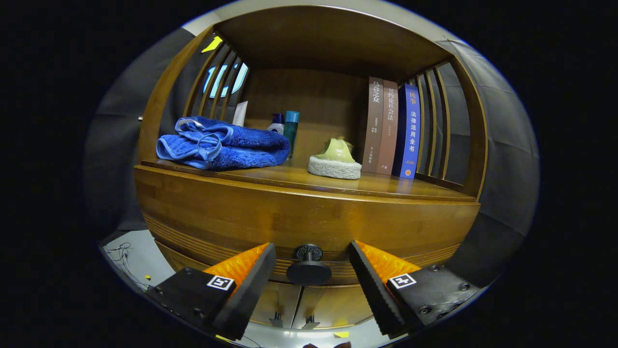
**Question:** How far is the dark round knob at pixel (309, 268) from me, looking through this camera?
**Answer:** I'd estimate 10.5 centimetres.

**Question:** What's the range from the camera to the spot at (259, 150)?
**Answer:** I'd estimate 21.9 centimetres.

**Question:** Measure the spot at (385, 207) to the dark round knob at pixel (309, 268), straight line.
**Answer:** Somewhere around 9.0 centimetres.

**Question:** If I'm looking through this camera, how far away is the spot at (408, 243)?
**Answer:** That's 14.3 centimetres.

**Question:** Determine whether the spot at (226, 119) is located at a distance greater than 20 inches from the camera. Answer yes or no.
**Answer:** No

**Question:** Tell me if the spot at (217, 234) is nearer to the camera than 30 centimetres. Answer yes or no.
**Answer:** Yes

